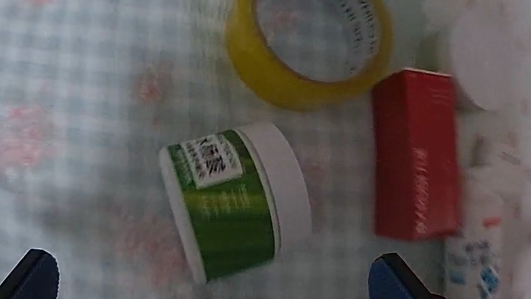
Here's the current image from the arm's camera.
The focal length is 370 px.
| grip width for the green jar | 5.8 cm |
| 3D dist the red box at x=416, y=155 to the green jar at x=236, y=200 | 11.4 cm |
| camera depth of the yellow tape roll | 22.4 cm |
